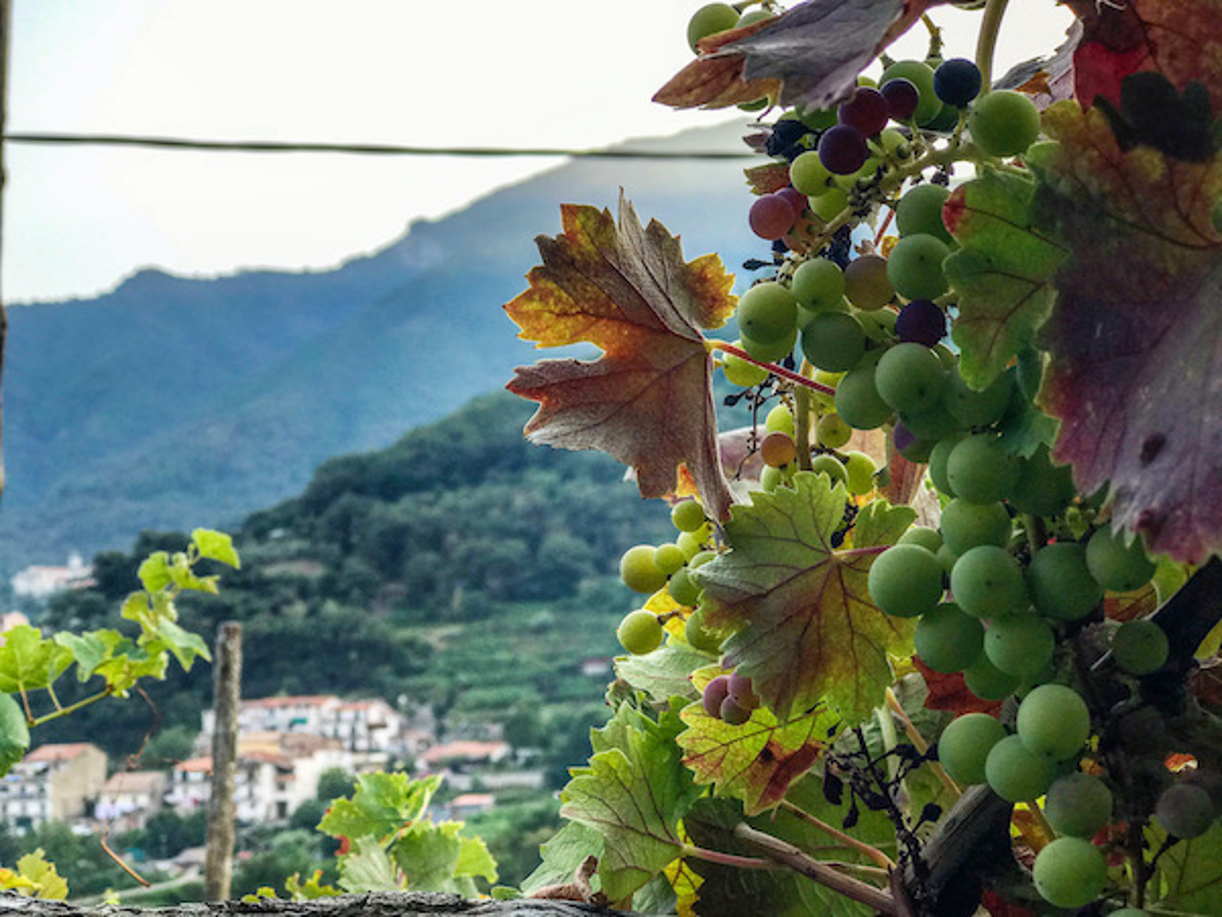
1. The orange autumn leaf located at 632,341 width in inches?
About 2.3 inches.
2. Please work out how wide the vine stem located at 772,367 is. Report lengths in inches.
About 0.1 inches.
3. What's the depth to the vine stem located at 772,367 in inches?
About 16.5 inches.
